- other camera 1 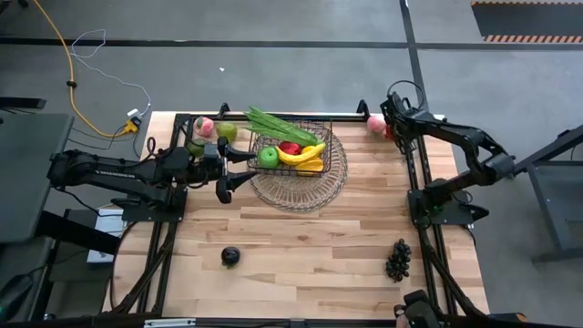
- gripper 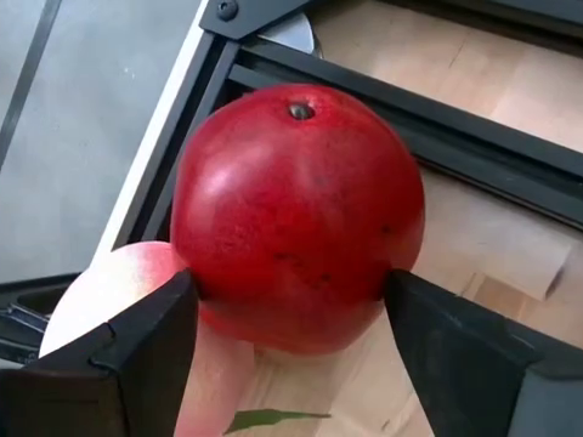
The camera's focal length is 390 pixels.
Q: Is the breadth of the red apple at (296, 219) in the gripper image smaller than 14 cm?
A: Yes.
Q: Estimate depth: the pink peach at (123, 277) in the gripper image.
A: Roughly 12.1 cm from the viewpoint.
